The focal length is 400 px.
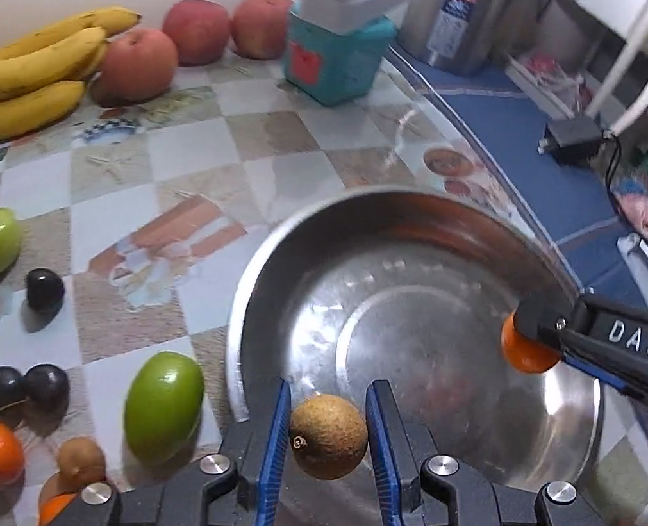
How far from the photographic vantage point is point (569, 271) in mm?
301

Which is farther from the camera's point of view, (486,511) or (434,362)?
(434,362)

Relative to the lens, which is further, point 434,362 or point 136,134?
point 136,134

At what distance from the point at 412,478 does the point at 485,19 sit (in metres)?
0.520

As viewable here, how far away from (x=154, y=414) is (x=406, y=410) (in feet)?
0.445

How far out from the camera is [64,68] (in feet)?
0.864

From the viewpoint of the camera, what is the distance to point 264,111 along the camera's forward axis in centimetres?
33.1

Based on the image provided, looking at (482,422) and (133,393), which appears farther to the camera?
(482,422)

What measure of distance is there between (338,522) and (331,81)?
336mm

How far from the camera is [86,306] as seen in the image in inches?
8.11

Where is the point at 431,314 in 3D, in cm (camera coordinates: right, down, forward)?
(7.0, 3.3, 24.8)

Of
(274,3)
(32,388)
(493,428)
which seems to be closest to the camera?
(32,388)

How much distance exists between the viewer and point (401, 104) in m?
0.382

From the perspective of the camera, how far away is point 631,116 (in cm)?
35.1

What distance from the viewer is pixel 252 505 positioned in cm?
6.6

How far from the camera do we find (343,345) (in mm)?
225

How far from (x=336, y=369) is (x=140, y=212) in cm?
16.8

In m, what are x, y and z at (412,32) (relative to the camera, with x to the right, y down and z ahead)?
(0.117, -0.307, 0.450)

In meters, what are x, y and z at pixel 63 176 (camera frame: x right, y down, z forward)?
(-0.202, -0.070, 0.253)

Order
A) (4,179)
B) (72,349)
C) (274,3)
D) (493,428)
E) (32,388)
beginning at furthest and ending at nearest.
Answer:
(274,3), (4,179), (493,428), (72,349), (32,388)

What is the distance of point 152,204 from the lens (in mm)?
254

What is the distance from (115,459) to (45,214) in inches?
7.10

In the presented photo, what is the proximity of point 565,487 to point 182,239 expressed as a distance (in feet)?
0.786
